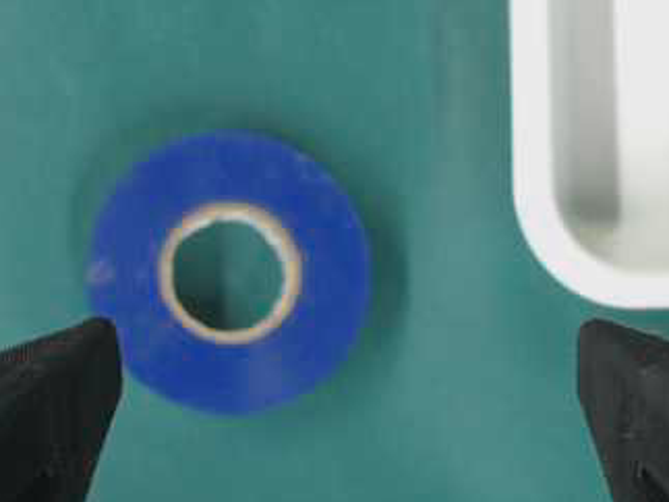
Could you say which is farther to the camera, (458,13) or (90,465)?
(458,13)

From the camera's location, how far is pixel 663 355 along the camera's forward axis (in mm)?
132

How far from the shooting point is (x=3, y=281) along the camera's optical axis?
36.0cm

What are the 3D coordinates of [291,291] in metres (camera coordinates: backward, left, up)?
(-0.359, 0.012, -0.011)

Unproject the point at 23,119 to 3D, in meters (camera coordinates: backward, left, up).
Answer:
(-0.365, 0.083, 0.035)

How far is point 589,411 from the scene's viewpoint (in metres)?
0.151

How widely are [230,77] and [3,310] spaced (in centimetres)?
8.8

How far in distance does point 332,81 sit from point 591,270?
91mm

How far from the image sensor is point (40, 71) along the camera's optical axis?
1.203ft

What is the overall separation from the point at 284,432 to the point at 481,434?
0.181ft

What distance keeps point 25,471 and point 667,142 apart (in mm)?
300

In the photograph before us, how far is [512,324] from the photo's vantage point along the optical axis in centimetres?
37.7

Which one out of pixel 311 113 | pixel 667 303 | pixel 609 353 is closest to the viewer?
pixel 609 353

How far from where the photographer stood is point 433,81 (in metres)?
0.381

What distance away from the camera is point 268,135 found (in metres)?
0.374

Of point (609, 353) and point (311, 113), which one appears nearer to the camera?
point (609, 353)

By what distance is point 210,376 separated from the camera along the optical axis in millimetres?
352

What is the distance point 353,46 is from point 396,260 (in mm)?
61

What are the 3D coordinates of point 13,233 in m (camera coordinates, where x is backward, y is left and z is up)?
(-0.361, 0.086, 0.005)

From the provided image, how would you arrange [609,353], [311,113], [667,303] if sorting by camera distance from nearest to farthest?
[609,353] → [667,303] → [311,113]

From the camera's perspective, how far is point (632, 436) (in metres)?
0.133

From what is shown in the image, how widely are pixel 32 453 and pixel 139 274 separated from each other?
0.757ft
